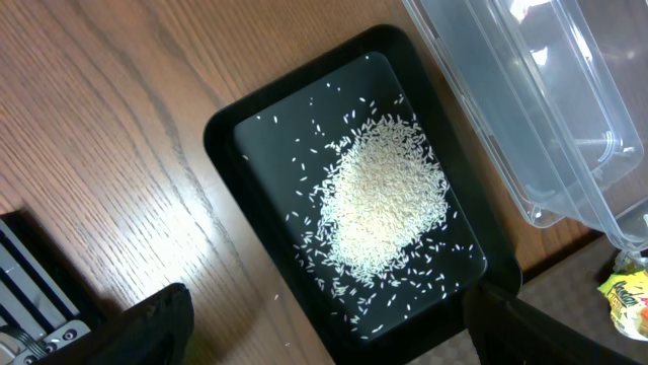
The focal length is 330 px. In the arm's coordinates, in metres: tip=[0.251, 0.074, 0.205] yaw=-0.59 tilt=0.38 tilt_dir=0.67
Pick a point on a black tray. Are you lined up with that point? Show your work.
Black tray: at (372, 67)
Spot straight below the gripper: (297, 196)
Error right in the picture ~ 0.067 m
Error up in the picture ~ 0.119 m
Picture right, in the arm's axes = (cos(yaw), sin(yaw)) = (cos(-0.59), sin(-0.59)) = (0.831, -0.556)
Picture up, in the arm's axes = (-sin(yaw), cos(yaw)) = (0.556, 0.831)
Move = error right * picture right + error up * picture up = 0.067 * (0.831, -0.556) + 0.119 * (0.556, 0.831) = (0.122, 0.062) m
New position = tip + move = (0.251, 0.074) + (0.122, 0.062) = (0.373, 0.136) m
Length of the move = sqrt(0.122**2 + 0.062**2) = 0.137 m
Lined up (within 0.02 m)? 0.137 >= 0.02, so no
